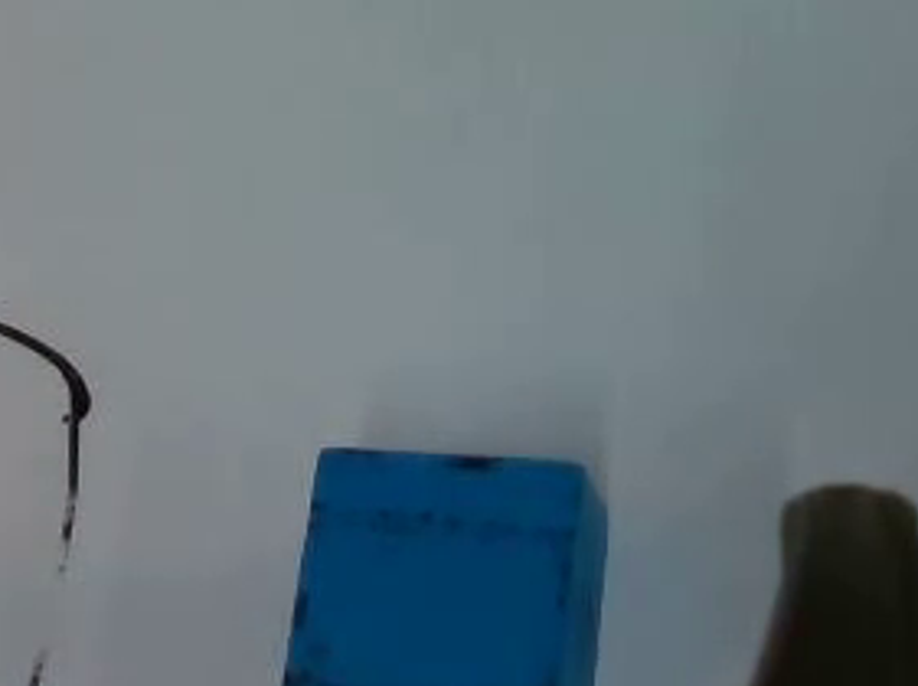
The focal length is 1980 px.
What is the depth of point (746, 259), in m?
0.43
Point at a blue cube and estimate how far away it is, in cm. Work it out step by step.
Location: (445, 625)
Edge pixels: (298, 592), (597, 619)
Size in the image = √((597 − 298)² + (619 − 592)²) = 300 px
True size ≈ 5.6 cm
Distance = focal length × true size / size in the image = 1980 × 5.6 / 300 = 37.0 cm
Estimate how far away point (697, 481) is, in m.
0.41
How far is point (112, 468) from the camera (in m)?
0.43
